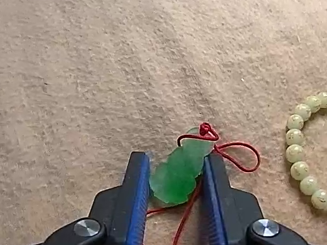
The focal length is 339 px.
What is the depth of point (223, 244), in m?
0.07
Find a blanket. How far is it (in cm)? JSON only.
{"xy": [7, 61], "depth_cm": 14.2}
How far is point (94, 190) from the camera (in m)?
0.12
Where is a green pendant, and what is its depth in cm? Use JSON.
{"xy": [180, 171], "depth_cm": 12.3}
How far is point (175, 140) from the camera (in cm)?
13.2
